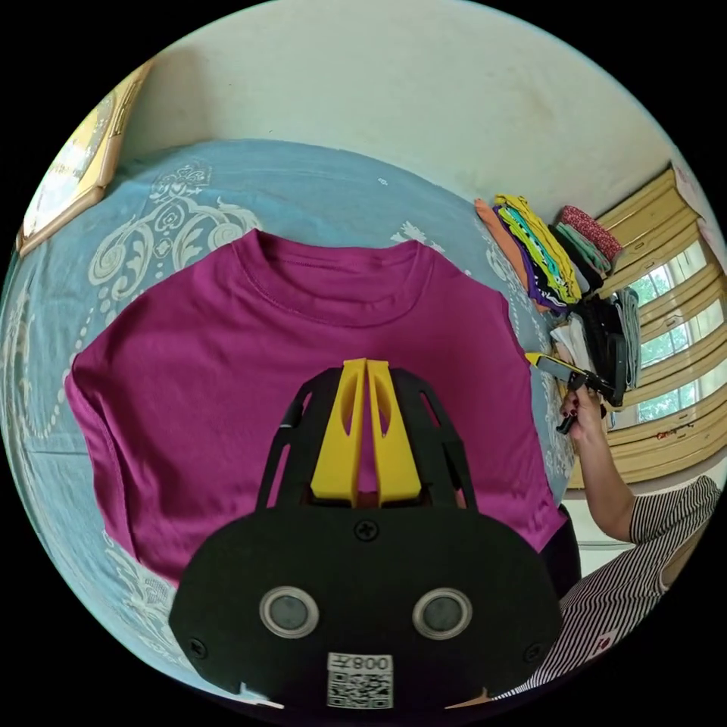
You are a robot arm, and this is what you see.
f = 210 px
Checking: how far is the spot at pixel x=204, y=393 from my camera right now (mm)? 172
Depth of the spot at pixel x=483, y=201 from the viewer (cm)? 62.9
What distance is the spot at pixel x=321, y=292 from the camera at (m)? 0.260
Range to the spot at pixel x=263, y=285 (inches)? 8.8
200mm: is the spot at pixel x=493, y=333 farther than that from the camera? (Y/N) Y
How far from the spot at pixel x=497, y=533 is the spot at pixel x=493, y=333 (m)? 0.463
